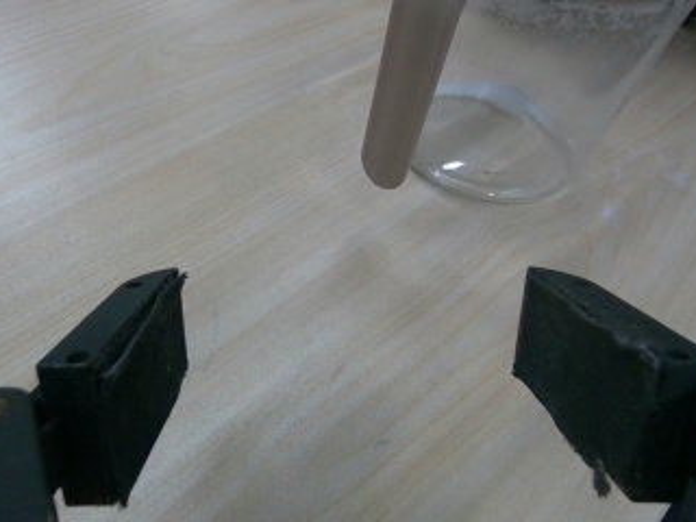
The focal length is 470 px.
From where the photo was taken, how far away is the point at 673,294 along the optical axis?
0.17 m

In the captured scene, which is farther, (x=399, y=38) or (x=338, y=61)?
(x=338, y=61)

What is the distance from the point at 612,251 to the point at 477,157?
0.199 ft

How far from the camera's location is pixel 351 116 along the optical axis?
0.21m

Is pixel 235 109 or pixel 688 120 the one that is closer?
pixel 235 109

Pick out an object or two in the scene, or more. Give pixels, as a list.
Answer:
- clear jar (527, 98)

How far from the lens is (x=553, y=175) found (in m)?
0.20

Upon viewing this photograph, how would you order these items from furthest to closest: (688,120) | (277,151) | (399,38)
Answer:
(688,120) → (277,151) → (399,38)

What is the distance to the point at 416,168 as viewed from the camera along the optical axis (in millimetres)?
190

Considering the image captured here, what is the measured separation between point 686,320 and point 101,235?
0.20 metres

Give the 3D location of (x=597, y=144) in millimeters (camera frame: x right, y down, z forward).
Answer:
(105, -49, 207)

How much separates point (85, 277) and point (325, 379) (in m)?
0.09

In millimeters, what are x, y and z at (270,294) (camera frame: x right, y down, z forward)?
(-25, 11, 152)

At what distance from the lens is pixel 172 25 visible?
24.0 centimetres

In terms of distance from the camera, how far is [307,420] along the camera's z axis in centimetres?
13.0

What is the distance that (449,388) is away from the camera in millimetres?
140

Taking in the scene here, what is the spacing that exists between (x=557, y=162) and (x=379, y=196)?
7.8 cm

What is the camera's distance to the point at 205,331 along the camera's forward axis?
142 millimetres
